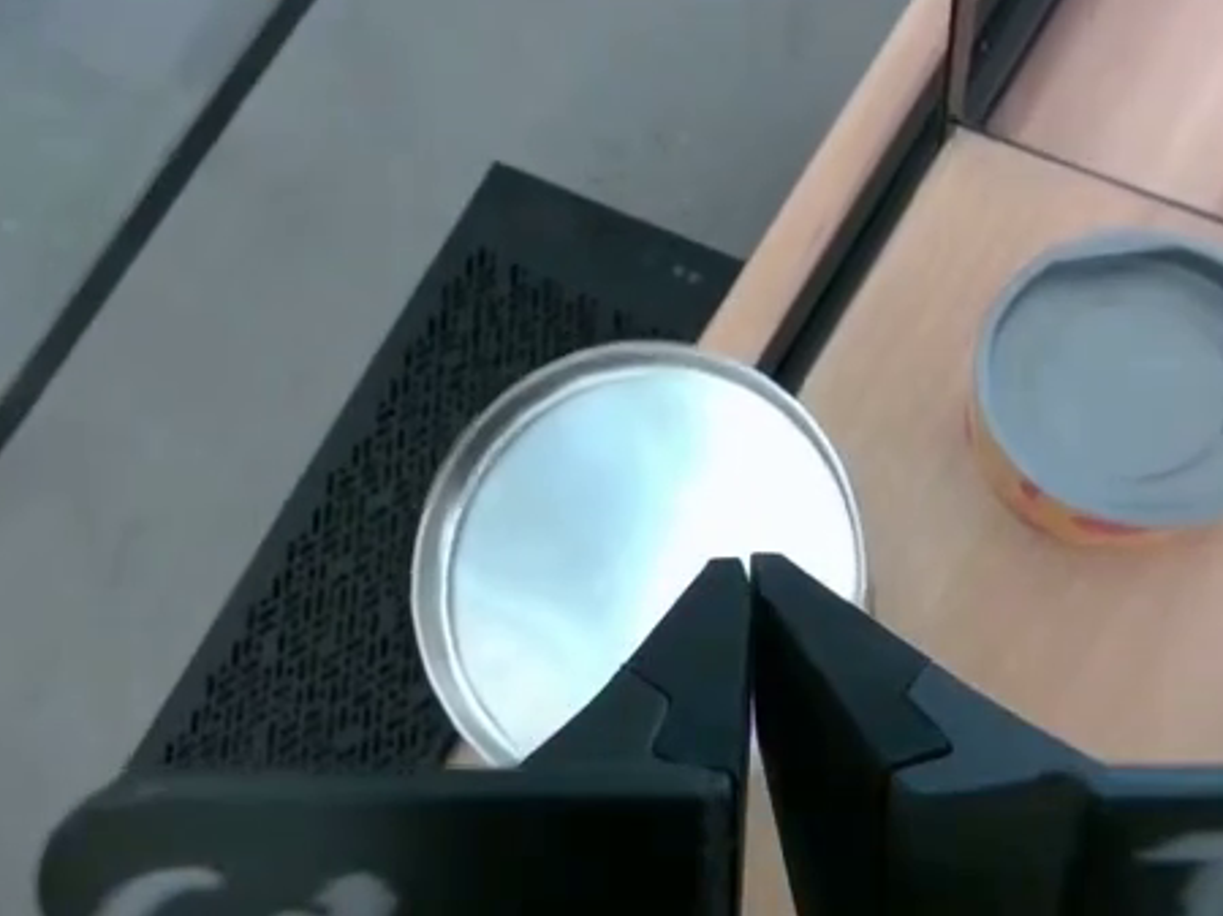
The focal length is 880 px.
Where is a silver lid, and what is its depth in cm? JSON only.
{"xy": [1150, 376], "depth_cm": 18.1}
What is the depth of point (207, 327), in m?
1.335
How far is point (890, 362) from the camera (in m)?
0.225
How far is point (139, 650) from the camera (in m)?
1.217
